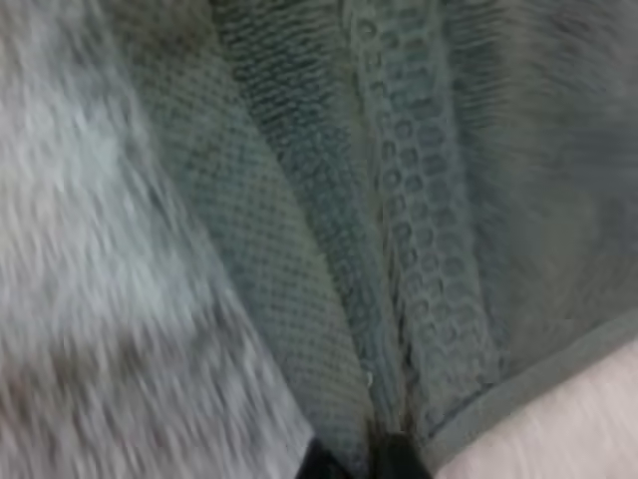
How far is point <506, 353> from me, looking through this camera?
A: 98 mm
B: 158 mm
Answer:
B: 158 mm
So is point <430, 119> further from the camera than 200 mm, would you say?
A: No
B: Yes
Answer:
A: No
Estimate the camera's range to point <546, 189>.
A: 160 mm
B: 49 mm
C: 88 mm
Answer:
A: 160 mm
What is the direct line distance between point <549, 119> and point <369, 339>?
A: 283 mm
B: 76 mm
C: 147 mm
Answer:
B: 76 mm
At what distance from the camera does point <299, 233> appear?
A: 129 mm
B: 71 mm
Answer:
A: 129 mm
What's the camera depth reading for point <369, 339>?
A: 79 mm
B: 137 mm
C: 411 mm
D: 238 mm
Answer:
B: 137 mm
